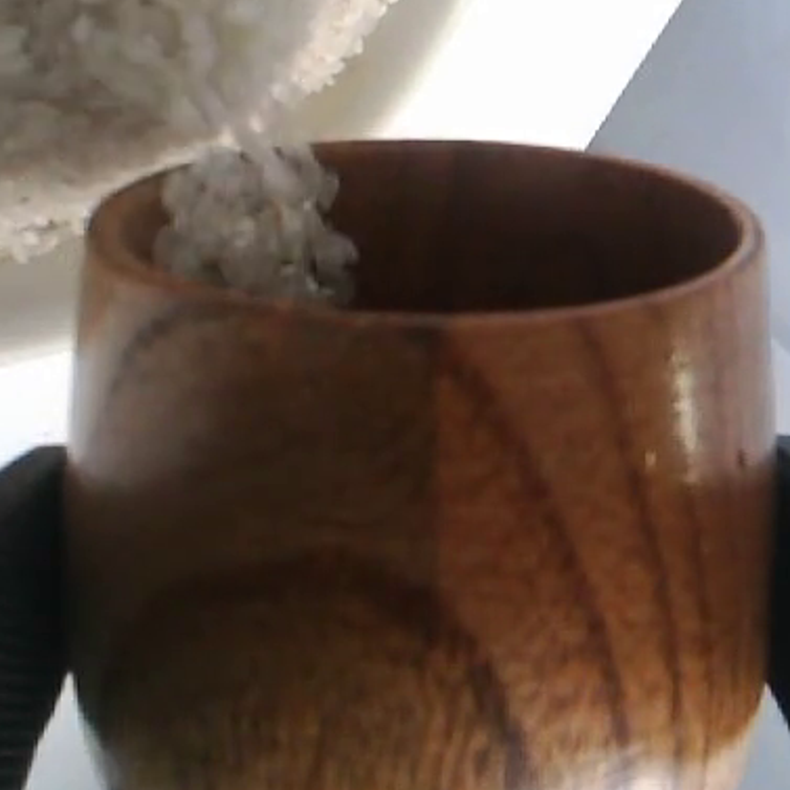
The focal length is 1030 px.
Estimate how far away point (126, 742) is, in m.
0.09
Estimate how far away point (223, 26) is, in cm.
14.9
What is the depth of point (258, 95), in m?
0.17
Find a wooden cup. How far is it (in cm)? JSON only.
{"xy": [418, 552], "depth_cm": 7.7}
